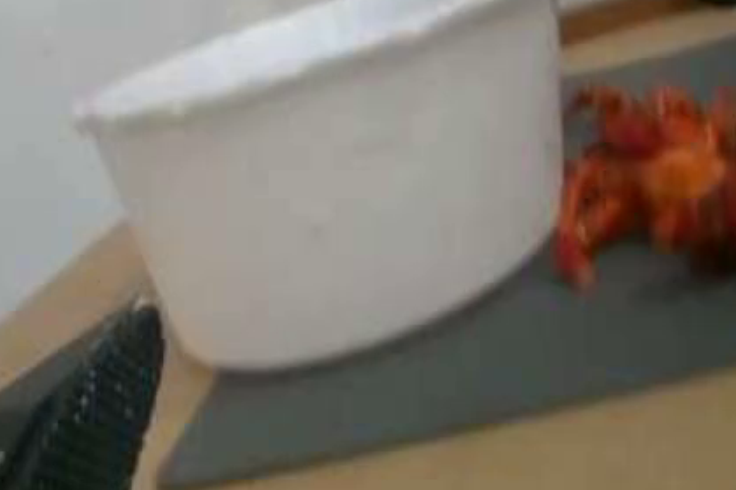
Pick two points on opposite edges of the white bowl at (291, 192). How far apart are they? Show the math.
Actual span ~ 17.3 cm
Endpoints: (141, 245), (559, 99)
Span in pixels = sqrt((559 - 141)**2 + (245 - 99)**2) = 443 px
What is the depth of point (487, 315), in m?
0.329
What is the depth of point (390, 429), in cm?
27.8
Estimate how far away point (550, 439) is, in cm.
24.9
